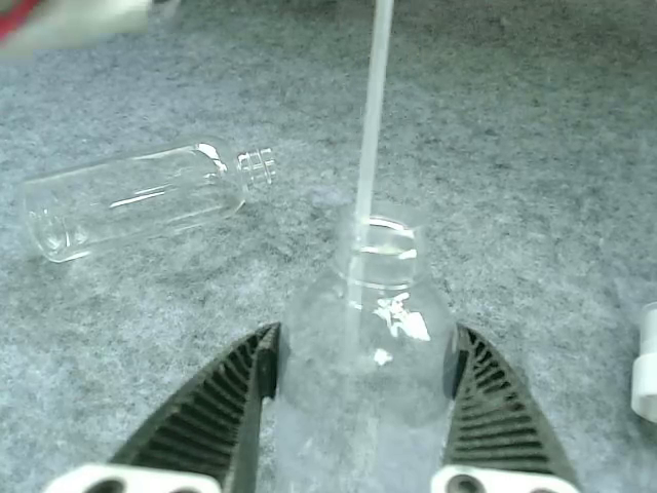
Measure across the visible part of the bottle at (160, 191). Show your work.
Actual size ~ 13.2 cm
Edges: (26, 225), (274, 163)
Size in pixels = sqrt((274 - 26)**2 + (225 - 163)**2) = 256 px
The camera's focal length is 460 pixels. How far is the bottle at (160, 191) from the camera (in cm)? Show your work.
Distance = focal length * actual size / size in pixels = 460 * 13.2 / 256 = 23.7 cm
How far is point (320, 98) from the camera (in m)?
0.291
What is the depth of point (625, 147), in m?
0.248
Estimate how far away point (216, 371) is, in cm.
9.9
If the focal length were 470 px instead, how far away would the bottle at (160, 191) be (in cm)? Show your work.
Distance = focal length * actual size / size in pixels = 470 * 13.2 / 256 = 24.2 cm
